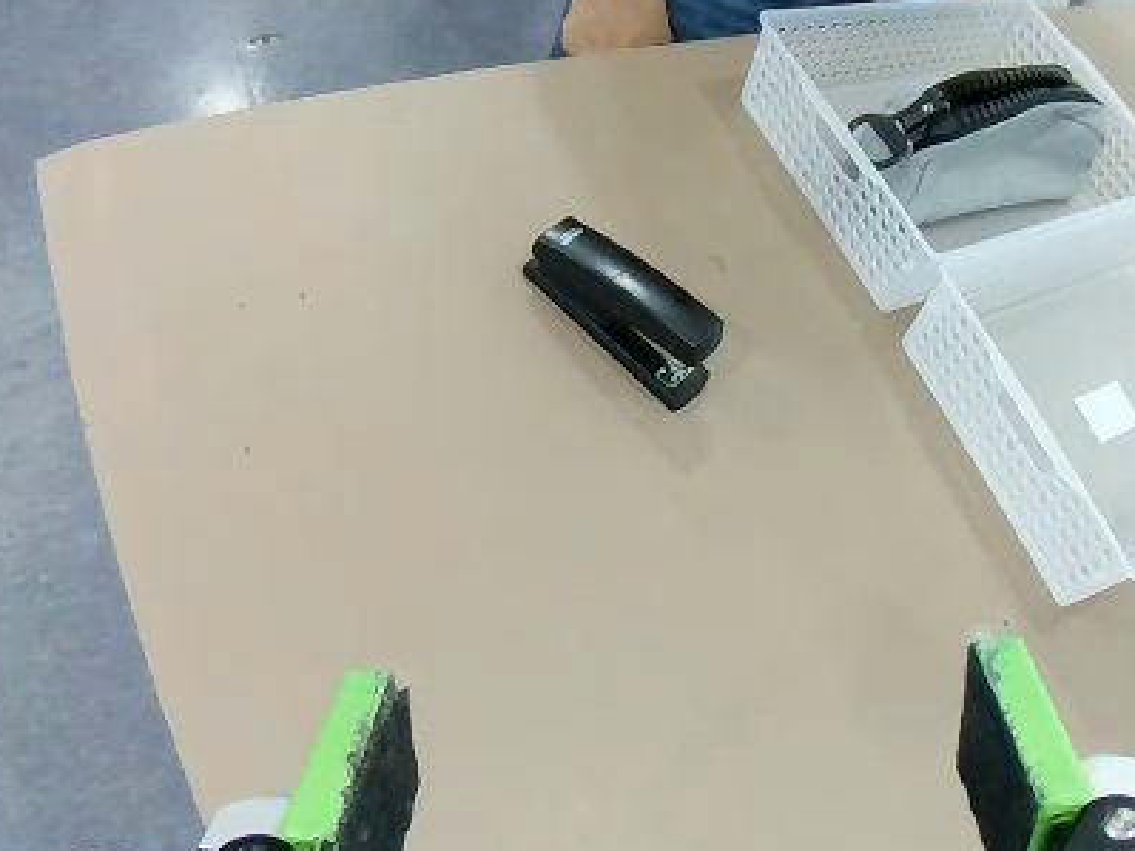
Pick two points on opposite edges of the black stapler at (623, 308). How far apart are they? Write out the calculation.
Physical size ≈ 5.4 cm
Edge pixels: (595, 341), (658, 271)
Size in pixels = sqrt((658 - 595)^2 + (341 - 271)^2) = 94 px
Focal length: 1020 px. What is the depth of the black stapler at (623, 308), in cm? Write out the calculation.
Depth = focal length * physical size / size in pixels = 1020 * 5.4 / 94 = 58.6 cm
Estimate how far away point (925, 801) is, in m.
0.484
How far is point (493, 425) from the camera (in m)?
0.524
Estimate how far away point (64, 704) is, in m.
1.181
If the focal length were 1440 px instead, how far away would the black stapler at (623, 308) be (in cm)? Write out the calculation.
Depth = focal length * physical size / size in pixels = 1440 * 5.4 / 94 = 82.7 cm
